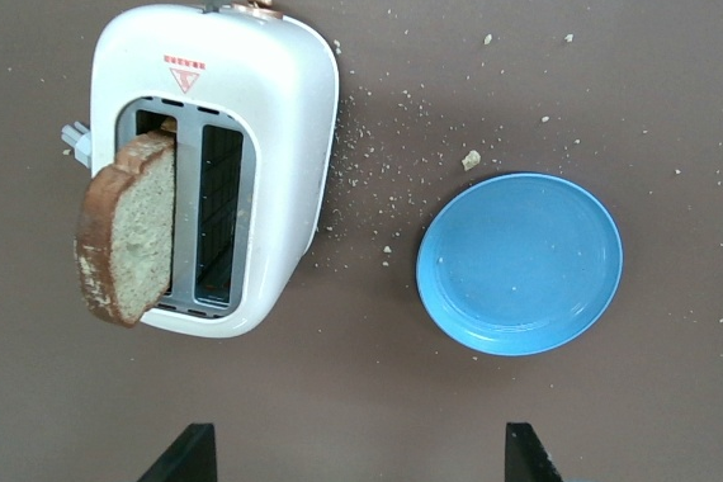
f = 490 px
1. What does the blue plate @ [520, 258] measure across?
19.8 cm
